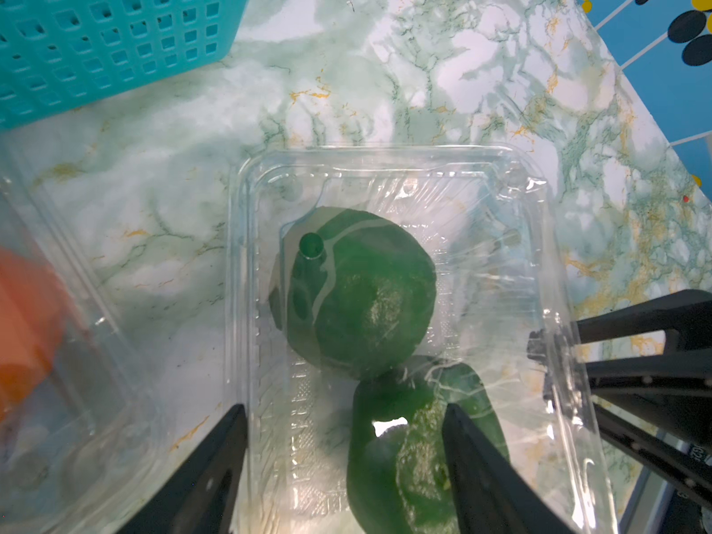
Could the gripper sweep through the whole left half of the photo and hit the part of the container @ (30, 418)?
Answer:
yes
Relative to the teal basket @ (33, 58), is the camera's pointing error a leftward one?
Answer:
no
